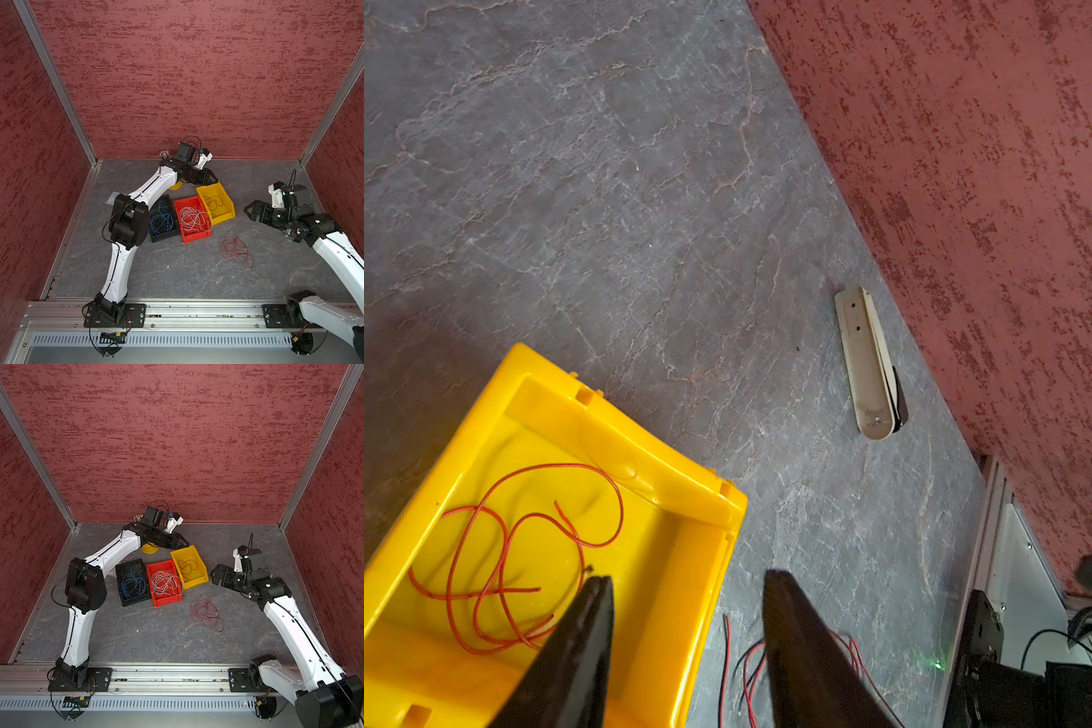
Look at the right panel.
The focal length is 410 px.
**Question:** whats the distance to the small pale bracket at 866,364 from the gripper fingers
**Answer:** About 0.398 m.

